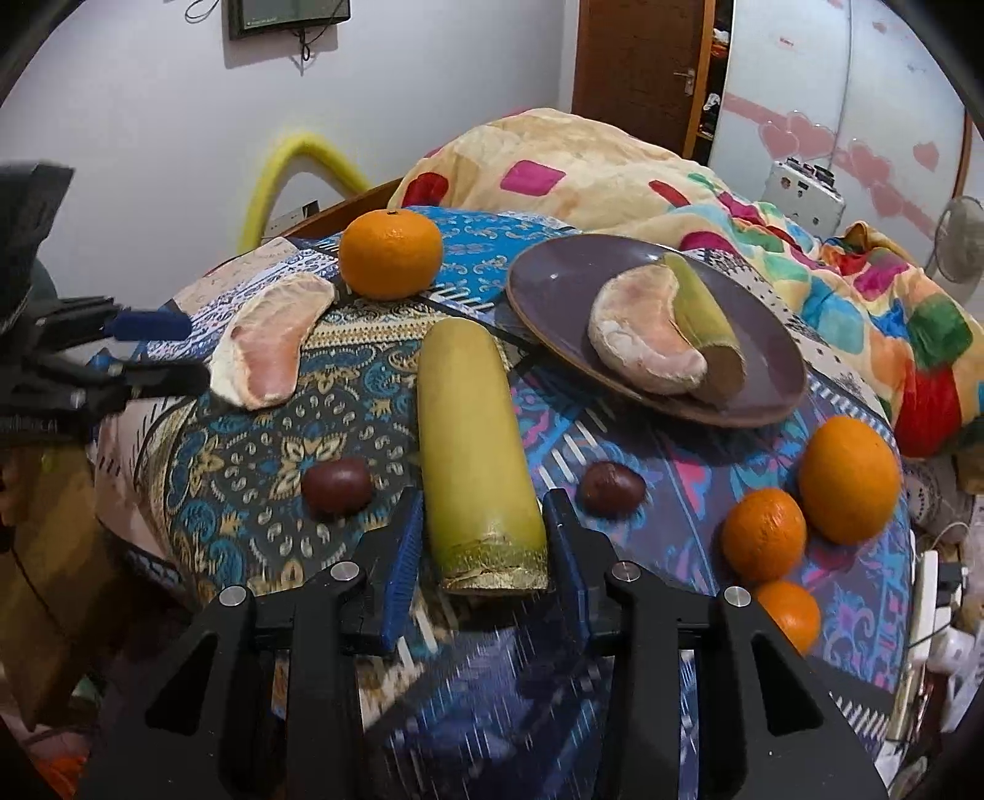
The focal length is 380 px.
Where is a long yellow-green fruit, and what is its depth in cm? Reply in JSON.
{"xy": [477, 453], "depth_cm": 11.3}
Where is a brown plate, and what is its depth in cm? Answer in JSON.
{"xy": [554, 290], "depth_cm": 22.0}
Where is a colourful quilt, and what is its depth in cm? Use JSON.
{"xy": [585, 173], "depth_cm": 50.2}
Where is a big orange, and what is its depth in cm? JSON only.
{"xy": [391, 253], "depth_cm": 19.5}
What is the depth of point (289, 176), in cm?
95.1
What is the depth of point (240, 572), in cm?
10.5
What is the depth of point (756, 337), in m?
0.197
